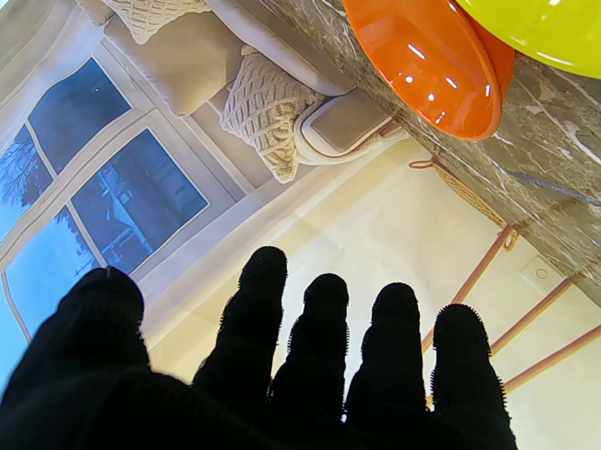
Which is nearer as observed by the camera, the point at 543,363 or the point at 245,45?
the point at 543,363

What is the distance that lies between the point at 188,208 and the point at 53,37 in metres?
0.556

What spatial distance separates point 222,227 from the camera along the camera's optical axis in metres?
0.542

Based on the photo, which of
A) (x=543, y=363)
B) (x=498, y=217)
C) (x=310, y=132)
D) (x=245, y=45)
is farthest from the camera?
(x=245, y=45)

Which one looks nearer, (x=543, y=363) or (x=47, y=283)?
(x=543, y=363)

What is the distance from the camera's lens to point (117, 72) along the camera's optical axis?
683 mm

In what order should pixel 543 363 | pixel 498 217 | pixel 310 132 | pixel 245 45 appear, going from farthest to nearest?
pixel 245 45
pixel 310 132
pixel 498 217
pixel 543 363

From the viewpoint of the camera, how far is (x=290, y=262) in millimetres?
511

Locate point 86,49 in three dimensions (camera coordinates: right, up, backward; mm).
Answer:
(-467, 382, -719)

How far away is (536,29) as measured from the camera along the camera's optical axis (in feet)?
0.455

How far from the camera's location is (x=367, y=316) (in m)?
0.474

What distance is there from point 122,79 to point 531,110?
70.5 cm

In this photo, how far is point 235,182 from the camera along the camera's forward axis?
571 mm

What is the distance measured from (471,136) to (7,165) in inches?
34.71

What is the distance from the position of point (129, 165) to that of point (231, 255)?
0.276 m

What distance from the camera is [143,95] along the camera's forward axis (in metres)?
0.653

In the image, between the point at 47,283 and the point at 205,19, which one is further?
the point at 205,19

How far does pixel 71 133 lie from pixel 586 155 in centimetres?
79.7

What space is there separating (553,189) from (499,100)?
0.585ft

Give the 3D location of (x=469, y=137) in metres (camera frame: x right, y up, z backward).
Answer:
(0.119, 0.062, -0.250)

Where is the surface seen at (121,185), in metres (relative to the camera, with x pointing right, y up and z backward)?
(-0.326, 0.071, -0.605)

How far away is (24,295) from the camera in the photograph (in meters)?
0.604

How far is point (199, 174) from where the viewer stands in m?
0.585
